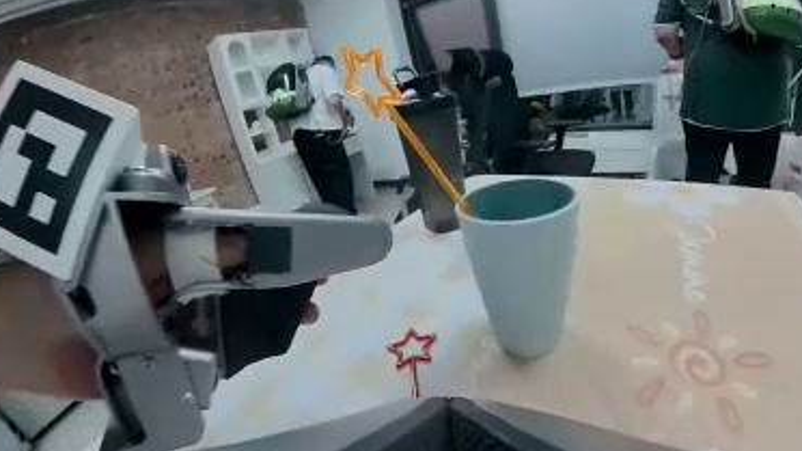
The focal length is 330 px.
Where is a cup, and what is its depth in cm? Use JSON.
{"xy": [520, 225], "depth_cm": 17.8}
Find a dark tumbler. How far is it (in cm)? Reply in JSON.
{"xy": [434, 121], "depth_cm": 40.2}
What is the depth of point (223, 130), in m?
2.587
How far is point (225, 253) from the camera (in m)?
0.116
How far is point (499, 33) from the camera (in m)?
2.690
